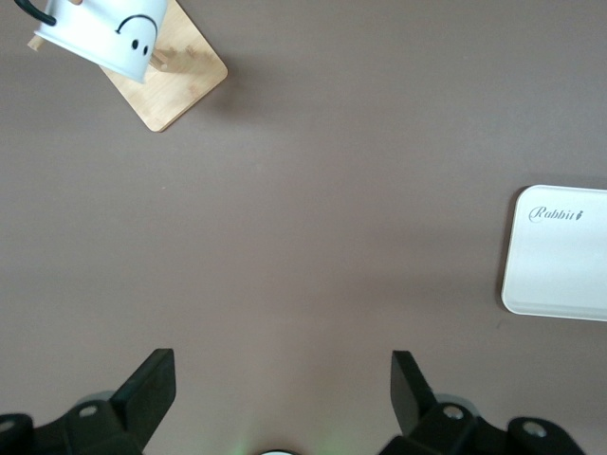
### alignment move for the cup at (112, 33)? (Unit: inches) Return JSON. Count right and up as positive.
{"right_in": -6.6, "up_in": 8.9}

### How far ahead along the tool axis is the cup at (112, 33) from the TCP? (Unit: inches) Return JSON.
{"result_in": 7.4}

